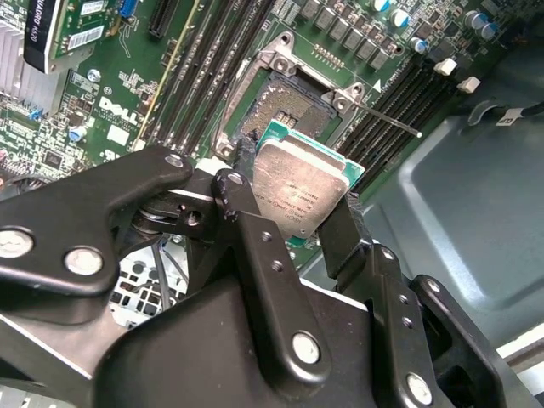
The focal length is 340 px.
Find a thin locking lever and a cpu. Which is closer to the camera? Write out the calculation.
Thin locking lever: at (391, 118), depth ≈ 22.5 cm
Cpu: at (301, 192), depth ≈ 14.4 cm
Depths: 14.4 < 22.5
Answer: cpu
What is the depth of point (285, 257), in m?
0.085
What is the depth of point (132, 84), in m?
0.218
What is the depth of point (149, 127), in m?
0.230
